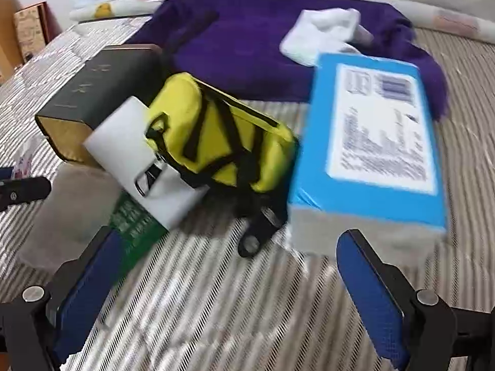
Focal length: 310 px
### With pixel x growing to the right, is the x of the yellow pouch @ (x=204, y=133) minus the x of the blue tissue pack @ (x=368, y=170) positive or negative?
Negative

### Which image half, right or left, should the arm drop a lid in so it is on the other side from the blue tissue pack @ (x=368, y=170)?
Left

